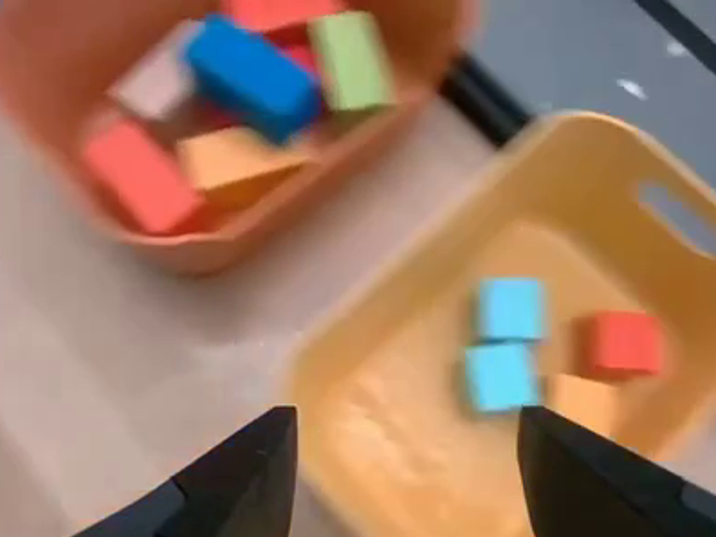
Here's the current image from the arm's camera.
The distance from the fingertips to the light blue cube block at (513,296) is 0.186 metres.
In the gripper's forward direction, the gap from the tips to the orange cube block at (621,334) measures 0.164 metres.
The off-center distance of the orange cube block at (621,334) from the gripper centerline is 0.117 metres right.
